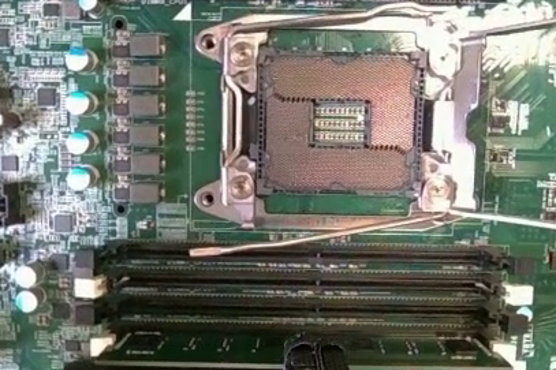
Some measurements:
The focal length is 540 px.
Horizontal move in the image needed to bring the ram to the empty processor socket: right.
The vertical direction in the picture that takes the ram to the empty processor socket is up.
